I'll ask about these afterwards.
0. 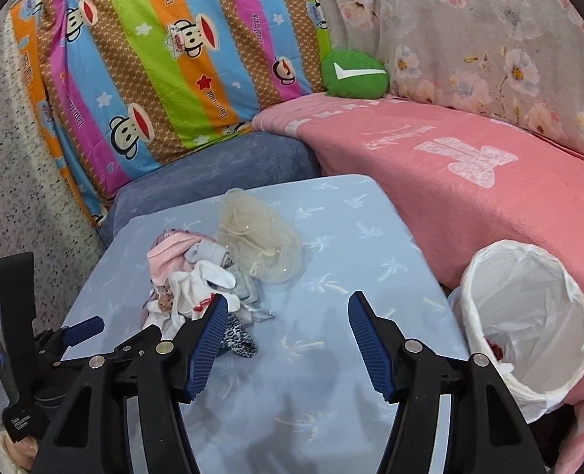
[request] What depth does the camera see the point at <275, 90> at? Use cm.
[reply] It's about 102.3 cm away.
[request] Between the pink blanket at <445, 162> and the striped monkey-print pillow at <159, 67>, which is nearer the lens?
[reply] Closer: the pink blanket
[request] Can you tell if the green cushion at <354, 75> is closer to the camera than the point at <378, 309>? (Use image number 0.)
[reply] no
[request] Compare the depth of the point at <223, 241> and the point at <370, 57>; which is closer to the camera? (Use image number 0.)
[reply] It's the point at <223, 241>.
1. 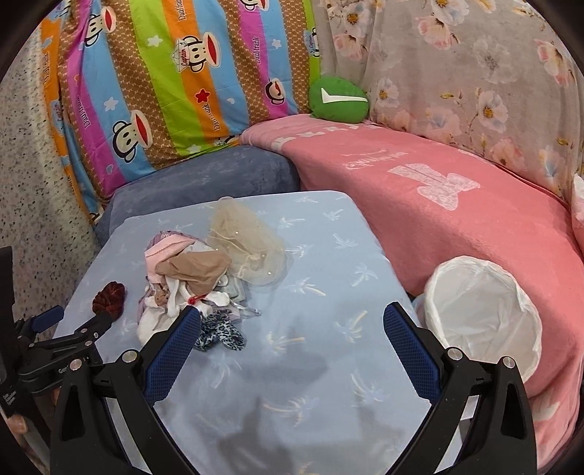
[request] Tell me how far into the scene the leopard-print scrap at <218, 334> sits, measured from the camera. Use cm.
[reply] Its depth is about 24.7 cm.
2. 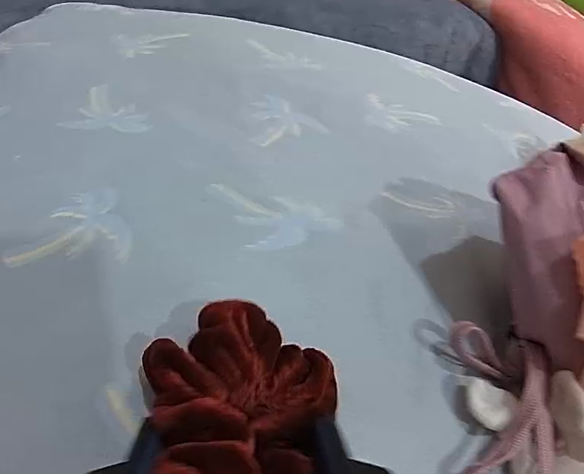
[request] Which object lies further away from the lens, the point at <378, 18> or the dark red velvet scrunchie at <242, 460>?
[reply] The point at <378, 18> is the farther one.
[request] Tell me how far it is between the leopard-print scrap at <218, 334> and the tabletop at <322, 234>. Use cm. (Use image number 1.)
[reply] It comes to 26.3 cm.
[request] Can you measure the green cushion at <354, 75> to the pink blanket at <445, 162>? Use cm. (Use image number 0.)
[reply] They're about 89.8 cm apart.
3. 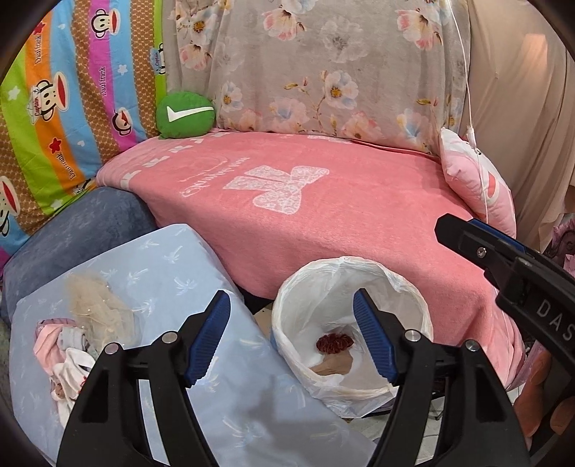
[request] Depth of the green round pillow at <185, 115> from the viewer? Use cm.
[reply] The depth is 98.1 cm.
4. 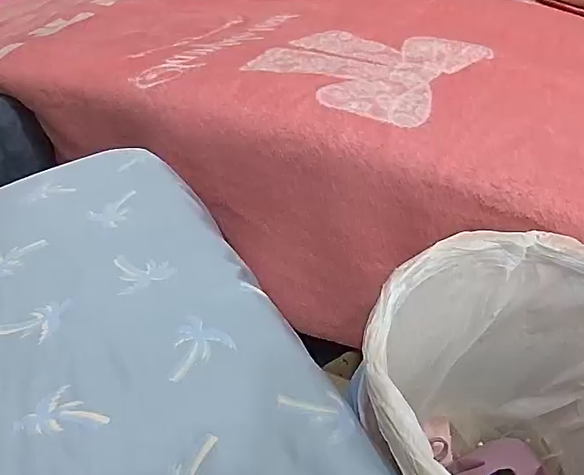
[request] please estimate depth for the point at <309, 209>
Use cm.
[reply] Close to 49.4 cm.
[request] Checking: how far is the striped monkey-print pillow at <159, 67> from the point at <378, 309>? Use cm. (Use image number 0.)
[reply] About 103.8 cm apart.
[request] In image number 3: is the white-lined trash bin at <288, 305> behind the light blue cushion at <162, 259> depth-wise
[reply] no
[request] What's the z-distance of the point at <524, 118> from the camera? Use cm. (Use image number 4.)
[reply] The depth is 47.5 cm.
